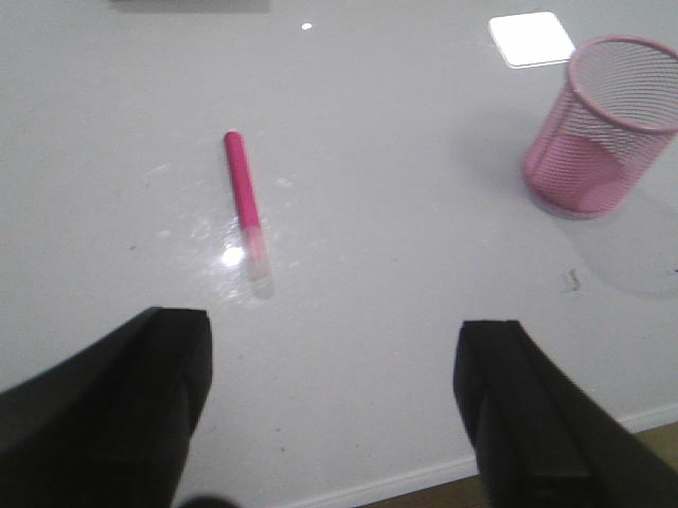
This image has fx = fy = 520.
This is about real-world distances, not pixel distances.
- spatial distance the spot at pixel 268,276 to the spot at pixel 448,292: 4.9 inches
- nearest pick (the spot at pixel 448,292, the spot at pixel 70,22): the spot at pixel 448,292
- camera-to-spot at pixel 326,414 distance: 12.2 inches
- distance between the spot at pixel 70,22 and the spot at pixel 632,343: 21.7 inches
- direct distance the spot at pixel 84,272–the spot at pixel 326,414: 7.6 inches
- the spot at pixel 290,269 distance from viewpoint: 14.3 inches
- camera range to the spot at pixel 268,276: 14.2 inches
